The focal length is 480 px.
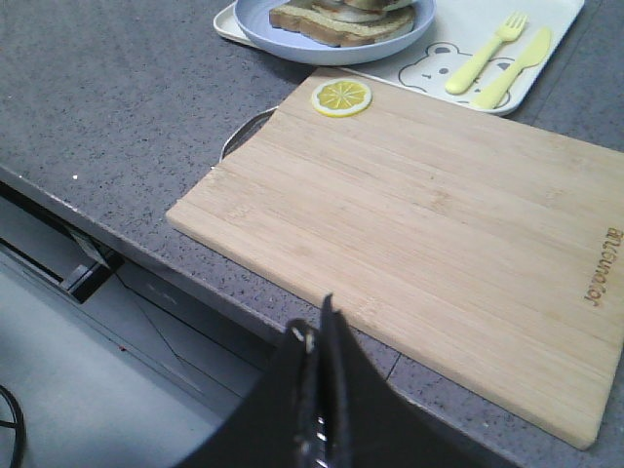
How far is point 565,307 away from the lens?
12.26 inches

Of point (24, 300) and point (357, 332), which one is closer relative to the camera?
point (357, 332)

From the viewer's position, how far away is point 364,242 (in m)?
0.360

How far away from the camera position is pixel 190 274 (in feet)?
1.220

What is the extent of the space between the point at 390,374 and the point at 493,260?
0.108m

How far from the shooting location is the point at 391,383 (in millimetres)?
308

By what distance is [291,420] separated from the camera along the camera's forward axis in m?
0.072

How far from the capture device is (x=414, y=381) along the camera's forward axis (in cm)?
30.7

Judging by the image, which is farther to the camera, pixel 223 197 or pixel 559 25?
pixel 559 25

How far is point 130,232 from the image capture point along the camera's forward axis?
405 mm

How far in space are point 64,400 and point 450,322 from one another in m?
1.125

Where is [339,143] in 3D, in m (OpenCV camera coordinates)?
(0.027, -0.071, 0.429)

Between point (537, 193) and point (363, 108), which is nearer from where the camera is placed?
point (537, 193)

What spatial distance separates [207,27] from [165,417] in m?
0.865

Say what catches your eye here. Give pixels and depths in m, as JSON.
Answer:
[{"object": "pale yellow fork", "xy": [485, 52], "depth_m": 0.505}, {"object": "yellow lemon slice", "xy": [342, 97], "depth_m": 0.465}, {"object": "wooden cutting board", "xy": [419, 244], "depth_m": 0.354}]

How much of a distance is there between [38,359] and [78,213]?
3.255 feet

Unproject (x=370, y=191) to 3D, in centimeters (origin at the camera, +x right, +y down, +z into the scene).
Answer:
(5.0, -2.5, 39.0)

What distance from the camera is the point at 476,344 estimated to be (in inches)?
11.92
